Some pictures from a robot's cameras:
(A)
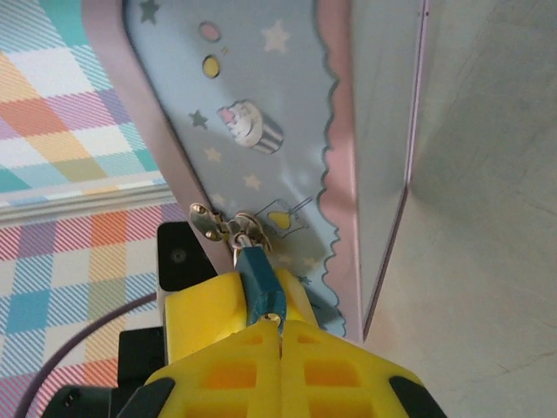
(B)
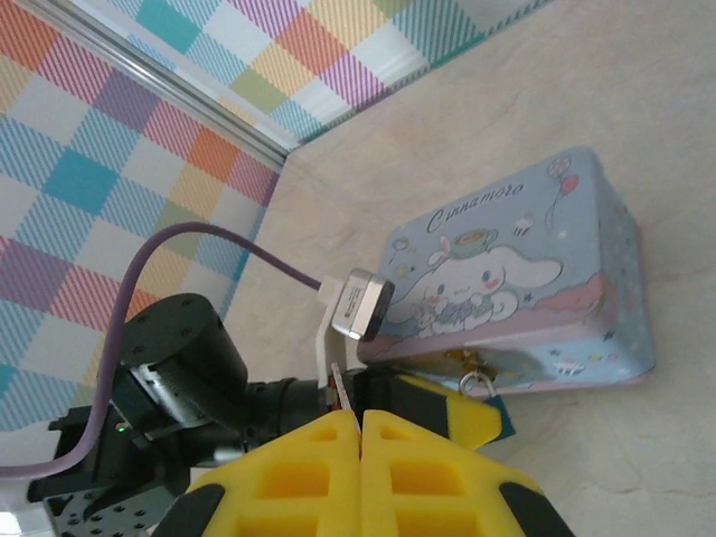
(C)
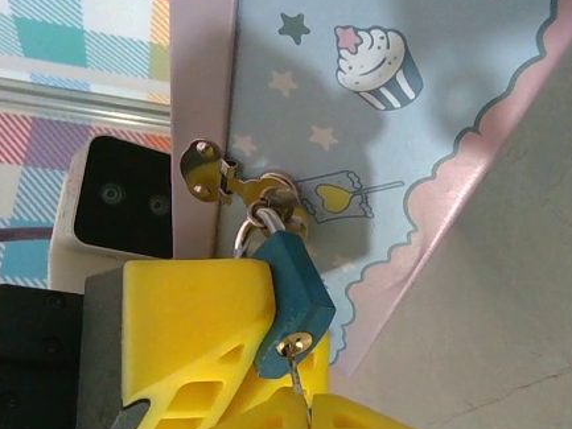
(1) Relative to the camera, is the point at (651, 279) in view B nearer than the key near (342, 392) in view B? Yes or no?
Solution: No
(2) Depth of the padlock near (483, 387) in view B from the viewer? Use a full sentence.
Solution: The distance from the camera to the padlock near (483, 387) in view B is 26.8 cm.
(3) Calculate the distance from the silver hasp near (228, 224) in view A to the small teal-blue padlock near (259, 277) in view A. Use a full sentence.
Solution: The Euclidean distance from the silver hasp near (228, 224) in view A to the small teal-blue padlock near (259, 277) in view A measures 3.4 cm.
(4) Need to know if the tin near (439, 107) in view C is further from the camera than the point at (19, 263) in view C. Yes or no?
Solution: No
